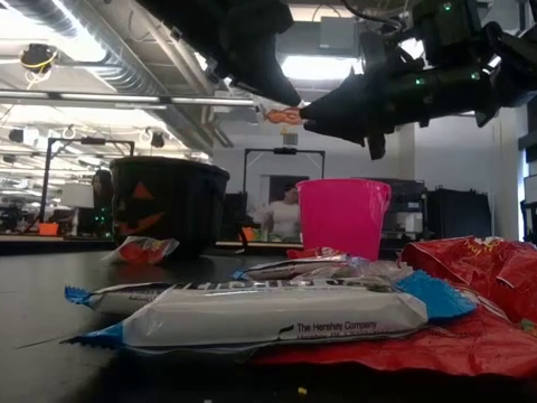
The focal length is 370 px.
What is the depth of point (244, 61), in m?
0.310
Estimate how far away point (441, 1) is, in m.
0.409
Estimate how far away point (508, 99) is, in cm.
41.6
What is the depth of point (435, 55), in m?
0.428
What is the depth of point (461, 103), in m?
0.405
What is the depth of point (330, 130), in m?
0.445
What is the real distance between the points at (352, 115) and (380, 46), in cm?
7.9
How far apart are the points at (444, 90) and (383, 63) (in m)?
0.099
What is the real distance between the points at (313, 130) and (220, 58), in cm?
13.8
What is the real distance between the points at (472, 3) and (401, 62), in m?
0.110
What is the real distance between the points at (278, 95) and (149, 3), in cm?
14.7
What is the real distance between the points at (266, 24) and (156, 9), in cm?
11.8
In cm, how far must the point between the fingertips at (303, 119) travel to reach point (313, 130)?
1.9
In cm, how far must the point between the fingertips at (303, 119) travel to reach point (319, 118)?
2.8
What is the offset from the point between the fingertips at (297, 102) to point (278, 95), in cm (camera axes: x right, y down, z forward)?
-2.0, -0.1, -2.3
